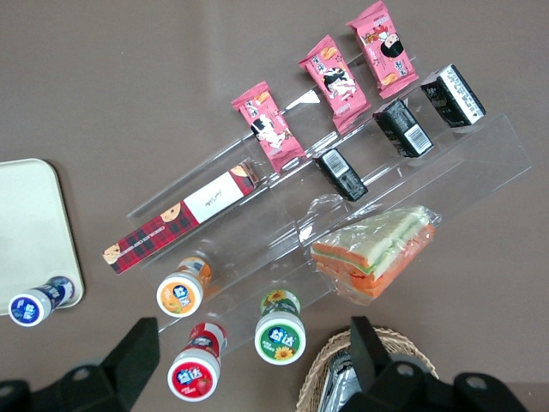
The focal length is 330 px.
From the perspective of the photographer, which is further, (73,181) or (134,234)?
(73,181)

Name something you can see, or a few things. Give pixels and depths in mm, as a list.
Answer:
- red tartan box (182, 218): 453 mm
- sandwich (376, 254): 315 mm

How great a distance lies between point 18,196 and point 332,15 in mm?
604

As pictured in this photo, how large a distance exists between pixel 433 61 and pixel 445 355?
0.513 metres

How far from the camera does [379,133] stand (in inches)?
21.00

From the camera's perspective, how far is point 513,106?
20.75 inches

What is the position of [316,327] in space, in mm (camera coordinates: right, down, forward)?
(68, 218, 596)

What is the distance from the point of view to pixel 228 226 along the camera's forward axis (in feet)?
1.853

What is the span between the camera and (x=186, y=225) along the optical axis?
455mm

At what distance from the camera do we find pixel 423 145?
15.77 inches

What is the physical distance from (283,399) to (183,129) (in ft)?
1.724

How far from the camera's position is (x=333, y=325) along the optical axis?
1.952ft

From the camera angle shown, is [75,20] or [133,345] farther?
[75,20]

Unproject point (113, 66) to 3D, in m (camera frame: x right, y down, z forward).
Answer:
(-0.265, -0.226, 0.528)

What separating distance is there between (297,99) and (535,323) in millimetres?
576

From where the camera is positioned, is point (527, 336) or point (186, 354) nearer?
point (186, 354)

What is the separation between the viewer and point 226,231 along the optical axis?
0.566 m

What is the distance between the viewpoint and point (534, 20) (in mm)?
506
